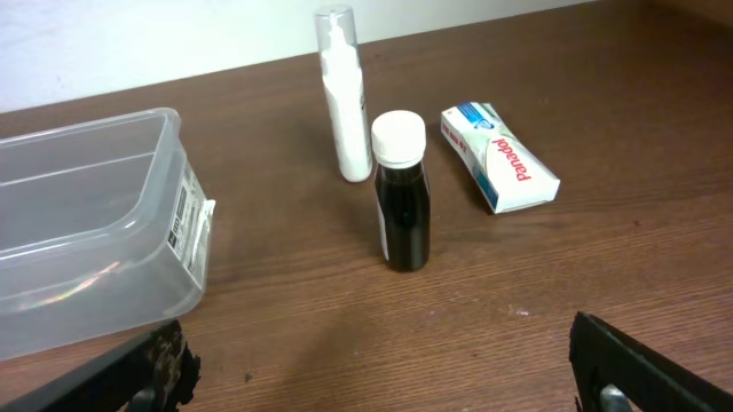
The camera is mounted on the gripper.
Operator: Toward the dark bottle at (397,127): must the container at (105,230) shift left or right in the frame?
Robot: right
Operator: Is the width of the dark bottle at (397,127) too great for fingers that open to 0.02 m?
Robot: yes
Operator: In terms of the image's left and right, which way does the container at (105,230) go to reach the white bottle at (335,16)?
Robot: right
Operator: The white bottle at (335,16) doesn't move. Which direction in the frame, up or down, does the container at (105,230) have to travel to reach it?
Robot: up
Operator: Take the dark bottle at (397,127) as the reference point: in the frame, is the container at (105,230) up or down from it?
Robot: down
